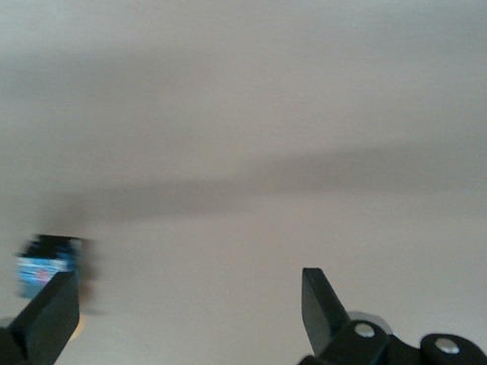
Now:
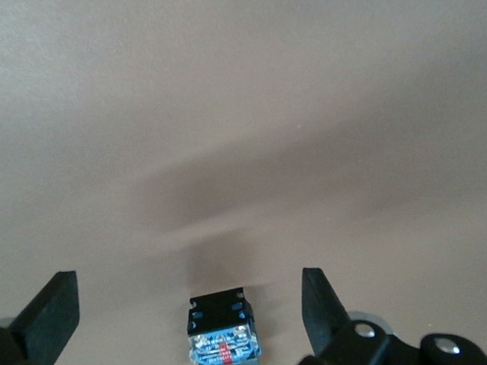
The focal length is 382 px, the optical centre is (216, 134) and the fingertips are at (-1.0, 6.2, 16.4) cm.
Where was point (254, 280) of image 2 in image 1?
[88, 235]
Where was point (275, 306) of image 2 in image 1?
[100, 258]
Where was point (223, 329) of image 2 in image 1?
[44, 259]
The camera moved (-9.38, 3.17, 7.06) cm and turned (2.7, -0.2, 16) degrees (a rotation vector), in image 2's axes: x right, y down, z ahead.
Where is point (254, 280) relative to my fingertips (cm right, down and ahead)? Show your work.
Same point in image 1: (88, 235)
Lens distortion: small
Without the rotation = (88, 235) rotated by (-2.7, 0.2, -16) degrees = (123, 286)
Disparity in x = 123 - 254 = -131 px
Pixels from centre = 123 - 216 = -93 px
Depth = (focal length · move right - pixels from centre · move ahead) / disparity = (382 · (-9.38) - (-93) · 7.06) / (-131) = (-3583.16 - (-656.58)) / (-131) = -2926.58 / (-131) = 22.3 cm
Right of the camera = (x - centre x) · depth / focal length = (254 - 216) · 22.3 / 382 = 2.2 cm
Down from the camera = (y - centre y) · depth / focal length = (280 - 134) · 22.3 / 382 = 8.5 cm
Offset = (right, down, depth) - fingertips = (2.2, 8.5, 22.3) - (-1.0, 6.2, 16.4) = (3.2, 2.3, 5.9) cm
Between the fingers? no
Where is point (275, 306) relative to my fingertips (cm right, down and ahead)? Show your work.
Same point in image 1: (100, 258)
Lens distortion: small
Without the rotation = (100, 258) rotated by (-2.7, 0.2, -16) degrees = (141, 306)
Disparity in x = 141 - 275 = -134 px
Pixels from centre = 141 - 216 = -75 px
Depth = (focal length · move right - pixels from centre · move ahead) / disparity = (382 · (-9.38) - (-75) · 7.06) / (-134) = (-3583.16 - (-529.5)) / (-134) = -3053.66 / (-134) = 22.8 cm
Right of the camera ≈ 3.6 cm
Down from the camera ≈ 10.4 cm
Offset = (right, down, depth) - fingertips = (3.6, 10.4, 22.8) - (-1.0, 6.2, 16.4) = (4.6, 4.2, 6.4) cm
Between the fingers? no
